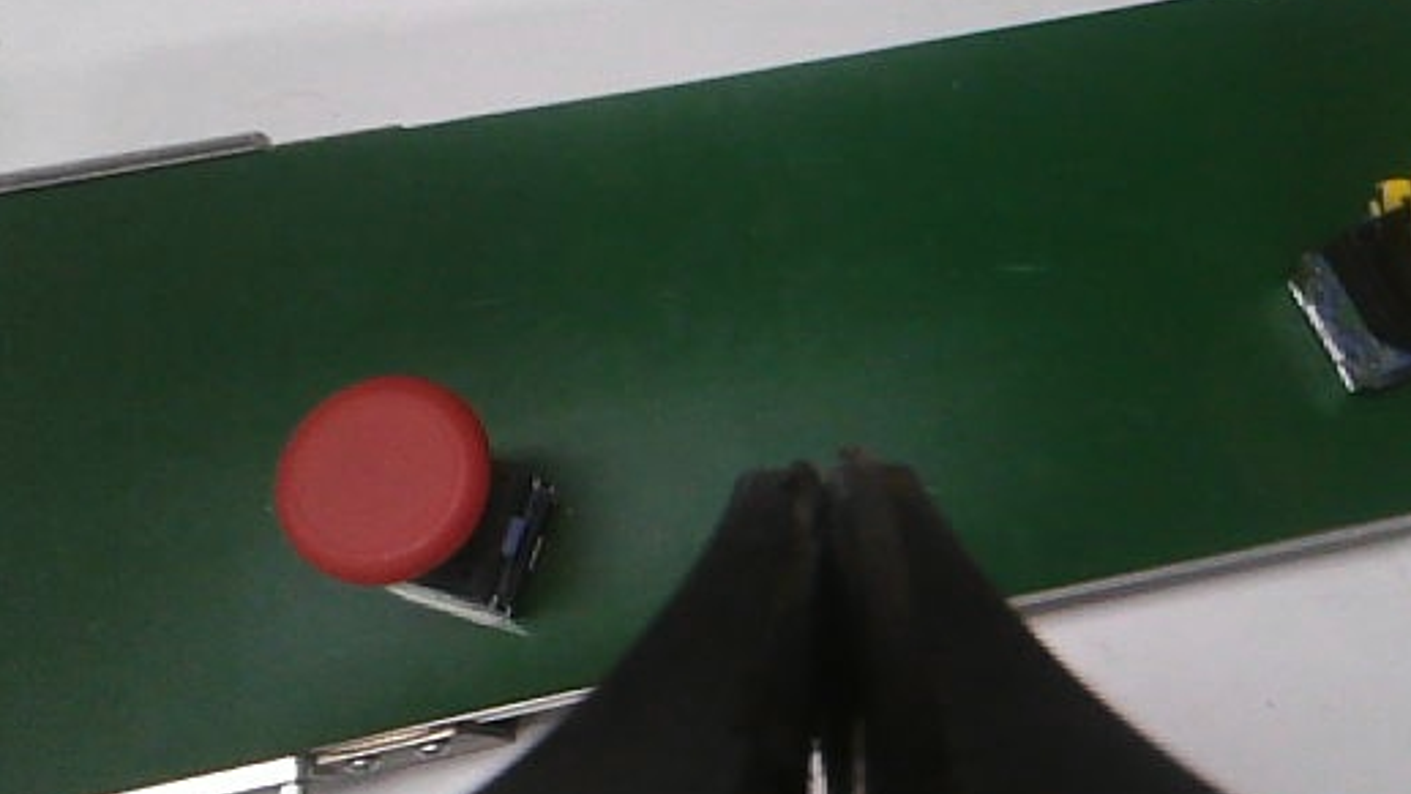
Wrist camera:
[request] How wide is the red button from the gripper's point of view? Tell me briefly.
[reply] 4.1 centimeters or so.
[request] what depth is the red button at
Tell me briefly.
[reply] About 26.3 centimeters.
